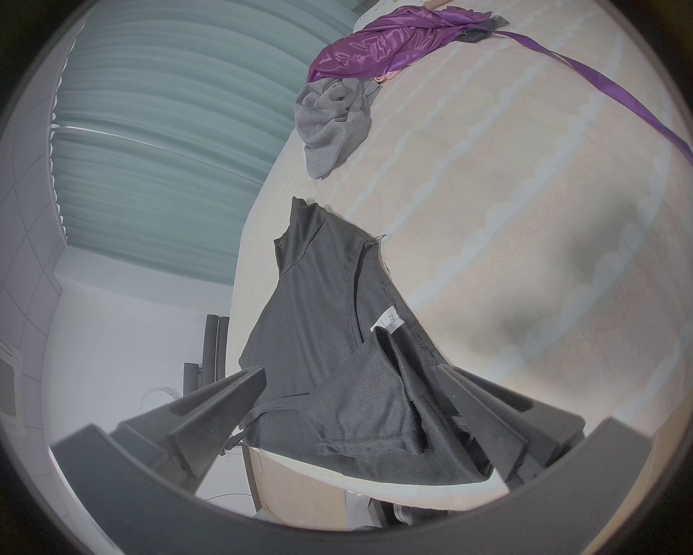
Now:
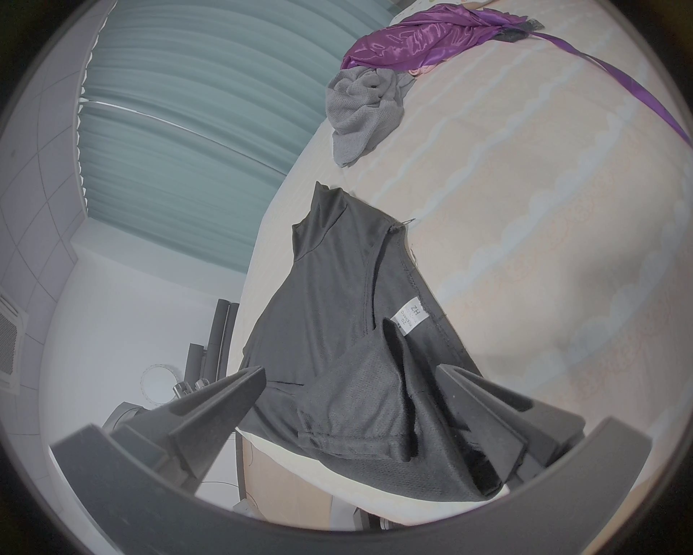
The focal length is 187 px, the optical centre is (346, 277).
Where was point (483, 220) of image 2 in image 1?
[445, 234]
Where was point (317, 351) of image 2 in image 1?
[312, 360]
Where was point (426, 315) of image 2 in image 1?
[401, 322]
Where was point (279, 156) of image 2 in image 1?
[254, 166]
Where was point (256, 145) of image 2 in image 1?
[229, 156]
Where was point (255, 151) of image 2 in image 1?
[229, 163]
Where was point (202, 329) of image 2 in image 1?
[195, 347]
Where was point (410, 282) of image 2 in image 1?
[386, 293]
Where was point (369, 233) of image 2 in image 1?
[346, 249]
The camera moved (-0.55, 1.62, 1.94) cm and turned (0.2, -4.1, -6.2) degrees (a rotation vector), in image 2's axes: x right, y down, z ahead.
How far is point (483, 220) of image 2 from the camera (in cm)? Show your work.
Same point in image 1: (445, 234)
Lens distortion: too large to triangulate
Estimated depth ≈ 11.5 cm
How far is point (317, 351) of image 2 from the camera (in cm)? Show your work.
Same point in image 1: (312, 360)
Lens distortion: small
With the camera's turn undone = (312, 360) rotated by (-0.2, 4.1, 6.2) degrees = (317, 356)
Shift in y = 356 − 351 = 5 px, too small to triangulate
Estimated depth ≈ 22.2 cm
